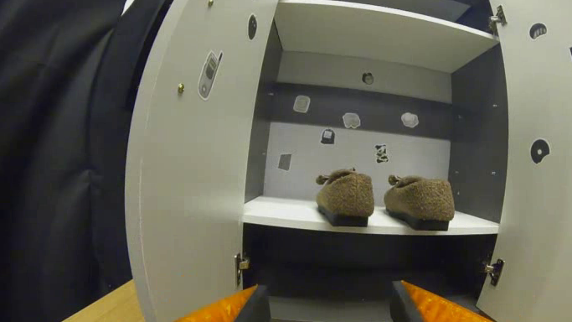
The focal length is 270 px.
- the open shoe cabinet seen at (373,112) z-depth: 30.9in
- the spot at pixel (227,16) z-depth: 10.9in
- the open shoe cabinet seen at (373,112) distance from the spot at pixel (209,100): 24.3in
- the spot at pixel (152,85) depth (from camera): 7.0in
